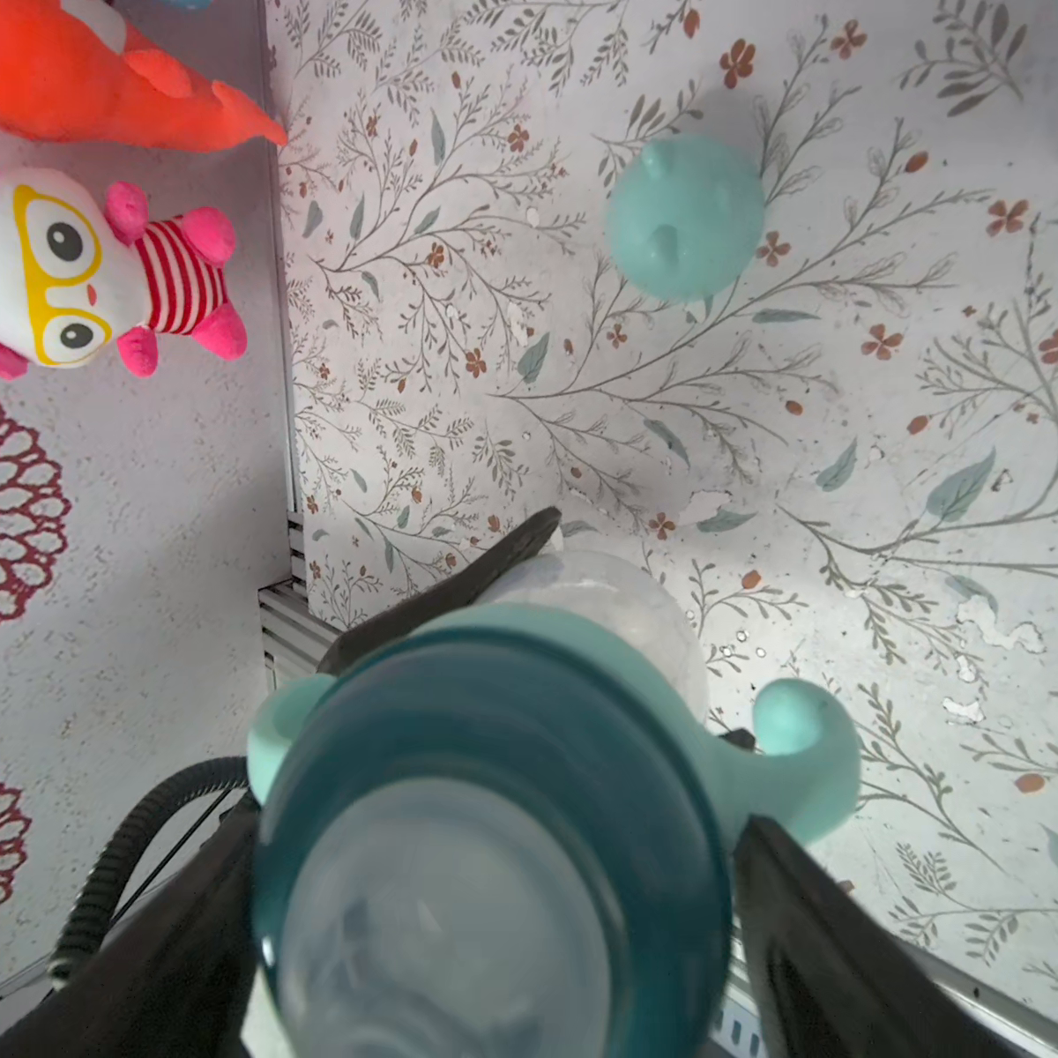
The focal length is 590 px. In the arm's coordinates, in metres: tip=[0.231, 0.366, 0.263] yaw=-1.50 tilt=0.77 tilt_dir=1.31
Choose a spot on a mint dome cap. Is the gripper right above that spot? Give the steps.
Mint dome cap: pixel (683, 214)
Where the gripper would land: (505, 856)
Gap right in the picture ≈ -0.074 m, ignoring height (the point only appears right of the landing spot because of the viewpoint)
Gap up in the picture ≈ 0.132 m
Picture right, in the arm's axes = (cos(yaw), sin(yaw)) = (cos(-1.50), sin(-1.50)) = (0.071, -0.997)
Picture up, in the arm's axes = (-sin(yaw), cos(yaw)) = (0.997, 0.071)
Move = gap right × picture right + gap up × picture up = -0.074 × (0.071, -0.997) + 0.132 × (0.997, 0.071) = (0.126, 0.083) m
Target = tip + move = (0.231, 0.366) + (0.126, 0.083) = (0.357, 0.449) m
Distance to move = √(0.126² + 0.083²) = 0.151 m
Lined up (within 0.02 m)? 0.151 ≥ 0.02, so no
